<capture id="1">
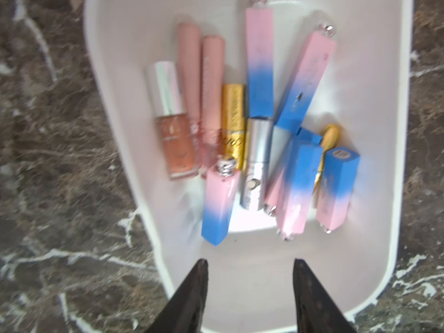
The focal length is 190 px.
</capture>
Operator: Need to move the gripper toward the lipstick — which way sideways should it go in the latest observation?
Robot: Right.
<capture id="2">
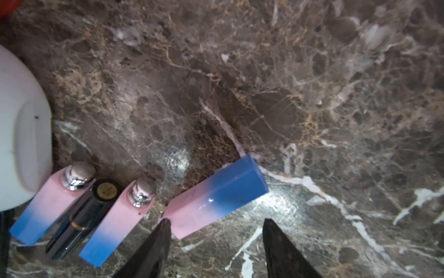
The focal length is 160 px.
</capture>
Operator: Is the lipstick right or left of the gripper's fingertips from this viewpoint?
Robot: Left.
